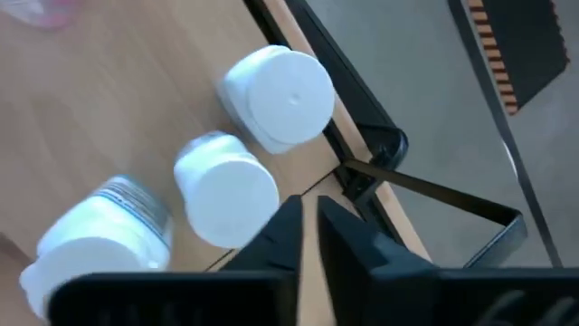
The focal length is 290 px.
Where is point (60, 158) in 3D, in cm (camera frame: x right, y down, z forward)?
(-13.5, -0.4, 17.3)

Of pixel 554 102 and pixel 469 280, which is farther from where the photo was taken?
pixel 554 102

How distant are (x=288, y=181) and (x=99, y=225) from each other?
0.429 feet

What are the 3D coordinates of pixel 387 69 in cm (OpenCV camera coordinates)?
(40.2, -39.1, 119.7)

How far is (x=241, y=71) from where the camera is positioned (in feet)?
0.433

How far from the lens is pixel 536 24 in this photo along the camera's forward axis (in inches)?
55.50

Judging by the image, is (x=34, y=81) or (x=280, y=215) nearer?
(x=280, y=215)

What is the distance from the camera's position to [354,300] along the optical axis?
0.223 feet

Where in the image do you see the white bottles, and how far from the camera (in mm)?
(226, 185), 121 mm

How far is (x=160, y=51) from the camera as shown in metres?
0.181

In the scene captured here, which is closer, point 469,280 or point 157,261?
point 469,280

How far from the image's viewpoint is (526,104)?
1474 millimetres

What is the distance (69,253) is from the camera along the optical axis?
0.109 metres

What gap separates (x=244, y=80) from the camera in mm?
124

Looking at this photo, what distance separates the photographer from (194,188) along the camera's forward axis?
0.117m

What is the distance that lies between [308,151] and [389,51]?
113.4cm

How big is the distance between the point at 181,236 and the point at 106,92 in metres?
0.102

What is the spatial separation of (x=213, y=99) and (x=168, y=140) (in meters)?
0.040
